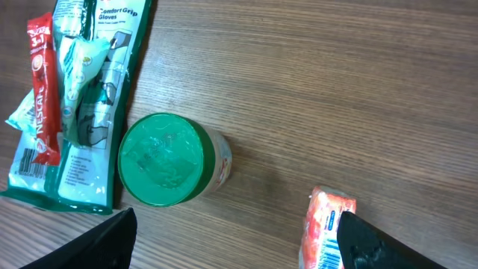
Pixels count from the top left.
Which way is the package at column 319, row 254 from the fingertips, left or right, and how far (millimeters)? right: 57 mm
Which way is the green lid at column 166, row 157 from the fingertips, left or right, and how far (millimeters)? left: 48 mm
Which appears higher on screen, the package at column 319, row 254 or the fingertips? the fingertips
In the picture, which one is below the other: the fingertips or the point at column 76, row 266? the point at column 76, row 266
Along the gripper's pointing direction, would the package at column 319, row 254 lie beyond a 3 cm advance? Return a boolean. true
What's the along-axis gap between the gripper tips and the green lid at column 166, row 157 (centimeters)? 7.3 cm
